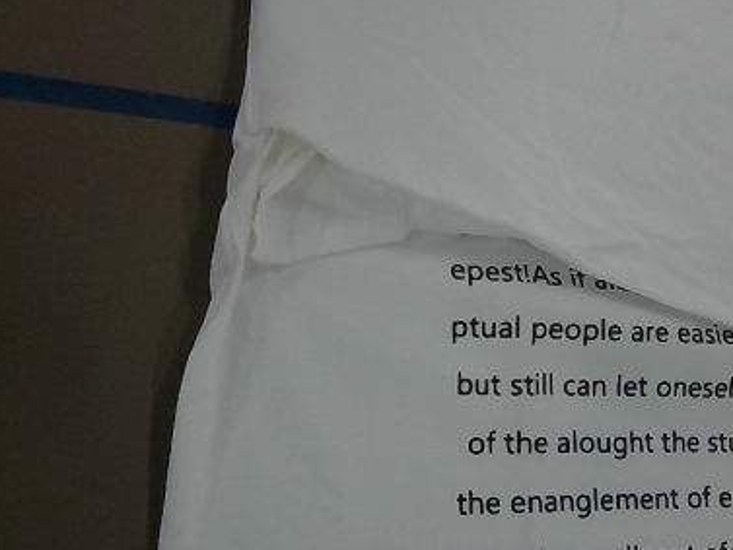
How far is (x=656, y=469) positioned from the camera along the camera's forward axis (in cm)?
36.3

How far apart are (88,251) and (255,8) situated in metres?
0.118

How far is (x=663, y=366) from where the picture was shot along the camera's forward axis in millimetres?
374

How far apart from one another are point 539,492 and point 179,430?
0.139m

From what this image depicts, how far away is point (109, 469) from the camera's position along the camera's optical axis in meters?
0.310

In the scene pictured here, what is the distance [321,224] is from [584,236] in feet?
0.369

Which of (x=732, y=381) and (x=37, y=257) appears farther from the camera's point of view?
(x=732, y=381)

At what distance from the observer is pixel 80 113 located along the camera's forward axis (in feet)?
1.097

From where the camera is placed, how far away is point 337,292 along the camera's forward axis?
345 mm

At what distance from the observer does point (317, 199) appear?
352mm

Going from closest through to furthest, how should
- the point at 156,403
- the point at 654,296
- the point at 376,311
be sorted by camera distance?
the point at 156,403 → the point at 376,311 → the point at 654,296

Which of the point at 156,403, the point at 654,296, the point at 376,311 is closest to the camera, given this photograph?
the point at 156,403

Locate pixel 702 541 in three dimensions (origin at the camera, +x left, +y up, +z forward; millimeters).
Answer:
(-137, -108, 361)

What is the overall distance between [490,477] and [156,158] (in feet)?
0.571

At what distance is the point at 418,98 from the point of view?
372mm

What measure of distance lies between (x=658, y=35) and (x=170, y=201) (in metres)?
0.233

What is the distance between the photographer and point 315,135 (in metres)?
0.357

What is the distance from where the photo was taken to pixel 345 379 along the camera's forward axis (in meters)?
0.338

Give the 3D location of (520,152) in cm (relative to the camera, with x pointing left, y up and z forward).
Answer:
(-6.4, 5.1, 37.9)

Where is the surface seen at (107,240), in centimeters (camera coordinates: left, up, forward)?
(9.2, 1.2, 32.8)

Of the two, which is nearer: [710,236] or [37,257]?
[37,257]

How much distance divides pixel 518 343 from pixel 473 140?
0.281 ft

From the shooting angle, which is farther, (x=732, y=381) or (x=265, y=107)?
(x=732, y=381)
